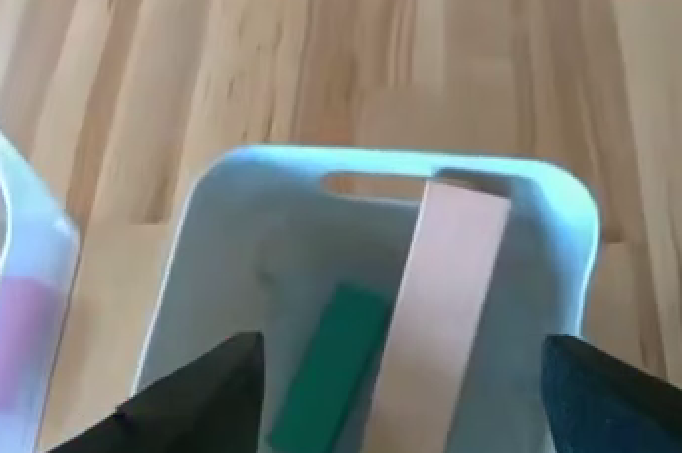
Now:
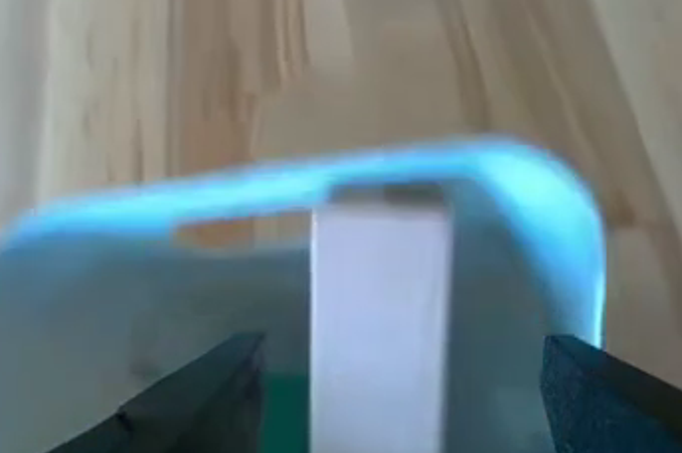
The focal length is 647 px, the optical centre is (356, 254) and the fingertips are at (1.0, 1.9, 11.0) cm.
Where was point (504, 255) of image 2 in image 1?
[532, 242]
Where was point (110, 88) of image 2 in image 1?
[253, 67]
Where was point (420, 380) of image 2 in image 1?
[466, 308]
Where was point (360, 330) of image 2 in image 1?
[437, 268]
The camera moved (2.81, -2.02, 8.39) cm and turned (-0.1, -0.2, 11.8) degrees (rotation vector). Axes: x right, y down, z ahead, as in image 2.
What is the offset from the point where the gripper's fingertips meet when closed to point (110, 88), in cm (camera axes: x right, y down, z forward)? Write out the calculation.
Same point in image 1: (253, 67)
Lens distortion: small
Corrected for the turn = (253, 67) rotated by (0.1, 0.2, -11.8) degrees = (219, 91)
Disparity in x = 219 - 110 = 109 px
Pixels from centre = 219 - 356 = -137 px
Depth = (focal length * move right - pixels from centre * move ahead) / disparity = (647 * 2.81 - (-137) * 8.39) / 109 = (1818.07 - (-1149.43)) / 109 = 2967.5 / 109 = 27.2 cm
Right of the camera = (x - centre x) * depth / focal length = (110 - 356) * 27.2 / 647 = -10.3 cm
Down from the camera = (y - centre y) * depth / focal length = (88 - 254) * 27.2 / 647 = -7.0 cm
From the fingertips = (right, down, depth) - fingertips = (-10.3, -7.0, 27.2) - (1.0, 1.9, 11.0) = (-11.3, -8.9, 16.2) cm
Would closing now pinch that exact spot? no
